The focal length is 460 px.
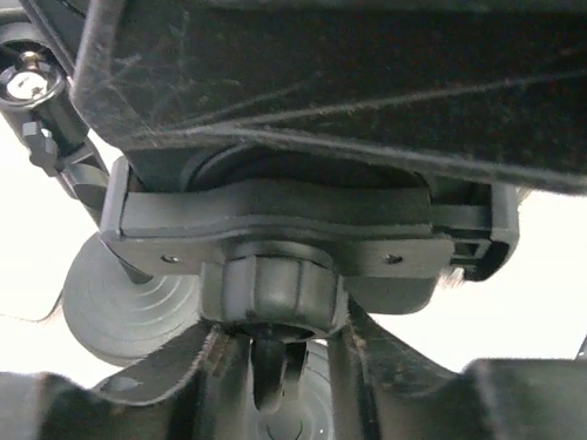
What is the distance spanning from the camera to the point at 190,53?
0.062 meters

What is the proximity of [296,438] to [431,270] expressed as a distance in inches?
7.63

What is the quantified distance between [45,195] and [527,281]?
0.365m

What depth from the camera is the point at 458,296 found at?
12.32 inches

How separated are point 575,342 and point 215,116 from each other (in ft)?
1.031

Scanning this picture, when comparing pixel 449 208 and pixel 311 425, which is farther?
pixel 311 425

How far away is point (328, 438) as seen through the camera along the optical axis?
262mm

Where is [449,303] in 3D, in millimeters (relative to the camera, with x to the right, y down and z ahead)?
(106, 57, 310)

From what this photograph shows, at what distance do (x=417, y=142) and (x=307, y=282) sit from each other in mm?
44

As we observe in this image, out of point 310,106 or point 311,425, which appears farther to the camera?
point 311,425

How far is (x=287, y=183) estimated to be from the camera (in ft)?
0.314

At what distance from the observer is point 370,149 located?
0.213 ft

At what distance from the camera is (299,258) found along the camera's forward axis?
97 millimetres

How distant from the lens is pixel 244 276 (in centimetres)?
9.7

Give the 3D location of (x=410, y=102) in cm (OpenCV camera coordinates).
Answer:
(1.6, -1.6, 6.3)

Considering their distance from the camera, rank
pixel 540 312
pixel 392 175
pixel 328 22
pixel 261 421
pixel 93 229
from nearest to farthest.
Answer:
1. pixel 328 22
2. pixel 392 175
3. pixel 261 421
4. pixel 540 312
5. pixel 93 229

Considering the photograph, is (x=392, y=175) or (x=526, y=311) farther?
(x=526, y=311)

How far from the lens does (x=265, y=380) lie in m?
0.109

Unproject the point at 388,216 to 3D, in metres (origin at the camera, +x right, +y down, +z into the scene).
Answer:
(0.019, -0.001, 0.093)

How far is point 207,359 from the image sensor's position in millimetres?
87

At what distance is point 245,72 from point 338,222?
0.039m

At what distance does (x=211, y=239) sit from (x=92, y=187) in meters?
0.103

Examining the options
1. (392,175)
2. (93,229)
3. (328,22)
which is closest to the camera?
(328,22)
